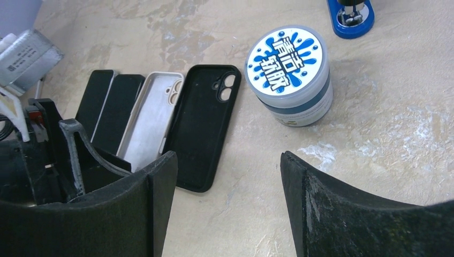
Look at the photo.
**How far is the blue-and-white lid at pixel [286, 55] from where the fingertips are? Roughly is fine. Tell me briefly.**
89 millimeters in a straight line.

**How far forward is the black phone case at pixel [196, 135], measured from the fingertips along where the gripper points? Roughly is fine. Tell me briefly.**
The black phone case at pixel [196, 135]: 88 millimeters.

**Left/right offset of the black phone case at pixel [196, 135] with respect to the end effector? Roughly is fine. Tell me briefly.**
40 millimeters left to line up with the black phone case at pixel [196, 135].

